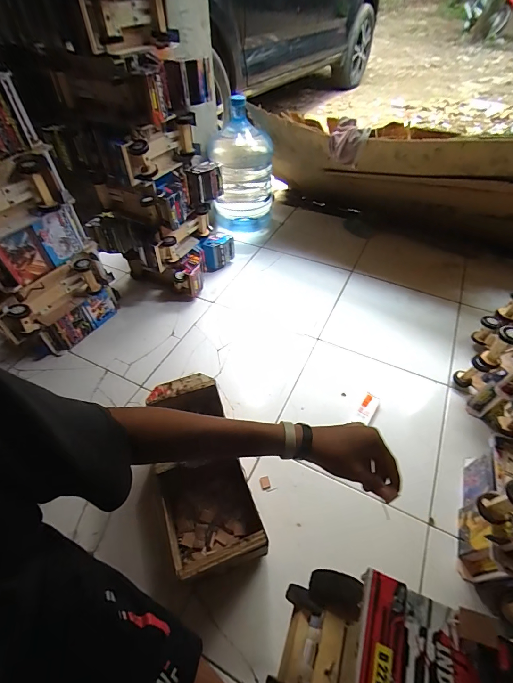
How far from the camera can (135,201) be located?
0.98 metres

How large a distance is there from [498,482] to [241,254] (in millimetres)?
1150

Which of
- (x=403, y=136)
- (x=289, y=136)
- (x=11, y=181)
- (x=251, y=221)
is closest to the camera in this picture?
(x=11, y=181)

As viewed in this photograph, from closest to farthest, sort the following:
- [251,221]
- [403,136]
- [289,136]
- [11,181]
[11,181] → [403,136] → [289,136] → [251,221]

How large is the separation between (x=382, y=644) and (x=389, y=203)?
60.74 inches

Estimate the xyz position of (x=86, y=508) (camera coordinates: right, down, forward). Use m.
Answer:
(-0.377, 0.371, 0.718)

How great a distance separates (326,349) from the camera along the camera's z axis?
40.36 inches

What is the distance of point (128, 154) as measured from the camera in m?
0.82

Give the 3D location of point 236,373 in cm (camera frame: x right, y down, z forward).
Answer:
(-6.0, 9.7, 97.0)

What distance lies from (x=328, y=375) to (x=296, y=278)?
1.445 feet

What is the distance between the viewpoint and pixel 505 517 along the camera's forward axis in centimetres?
56.8

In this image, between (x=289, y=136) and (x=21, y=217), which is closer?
(x=21, y=217)

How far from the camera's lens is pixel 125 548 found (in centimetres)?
69.2

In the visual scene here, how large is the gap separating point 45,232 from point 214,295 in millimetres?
566

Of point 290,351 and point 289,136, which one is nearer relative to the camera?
point 290,351

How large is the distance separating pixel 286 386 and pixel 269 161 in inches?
35.71

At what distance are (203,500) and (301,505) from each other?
234 millimetres

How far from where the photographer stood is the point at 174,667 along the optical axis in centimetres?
44.3

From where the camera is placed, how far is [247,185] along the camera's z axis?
1.41 m

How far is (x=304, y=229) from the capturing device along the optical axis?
1594 mm

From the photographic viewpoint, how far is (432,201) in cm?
130.3

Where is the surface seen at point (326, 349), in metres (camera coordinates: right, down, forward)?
(0.223, 0.025, 1.026)

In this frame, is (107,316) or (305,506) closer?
(305,506)
